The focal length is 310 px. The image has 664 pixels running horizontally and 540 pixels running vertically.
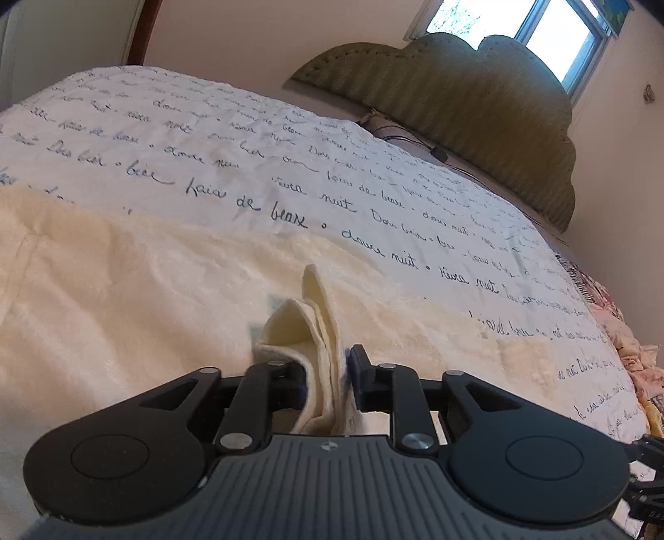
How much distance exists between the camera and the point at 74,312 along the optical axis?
0.121 metres

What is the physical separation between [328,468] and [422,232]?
0.379m

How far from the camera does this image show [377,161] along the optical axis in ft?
1.746

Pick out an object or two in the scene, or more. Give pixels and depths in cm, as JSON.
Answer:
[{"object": "headboard", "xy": [477, 83], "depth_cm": 117.2}]

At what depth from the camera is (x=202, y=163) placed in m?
0.285

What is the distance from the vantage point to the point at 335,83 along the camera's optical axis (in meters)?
1.180

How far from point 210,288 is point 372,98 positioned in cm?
137.8

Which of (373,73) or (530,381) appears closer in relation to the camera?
(530,381)

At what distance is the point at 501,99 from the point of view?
1220 mm

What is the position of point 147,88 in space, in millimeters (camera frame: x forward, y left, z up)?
(374, 296, 313)

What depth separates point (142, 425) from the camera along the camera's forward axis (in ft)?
0.192

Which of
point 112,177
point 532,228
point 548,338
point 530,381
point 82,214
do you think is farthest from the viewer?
point 532,228

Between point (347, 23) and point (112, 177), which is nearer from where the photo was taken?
point (112, 177)

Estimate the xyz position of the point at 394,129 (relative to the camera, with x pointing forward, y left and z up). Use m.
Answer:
(1.118, -0.267, 0.599)

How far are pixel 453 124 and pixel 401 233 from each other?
4.344 feet

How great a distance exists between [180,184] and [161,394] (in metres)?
0.224

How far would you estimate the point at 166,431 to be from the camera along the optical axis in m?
0.058

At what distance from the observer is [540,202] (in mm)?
1675
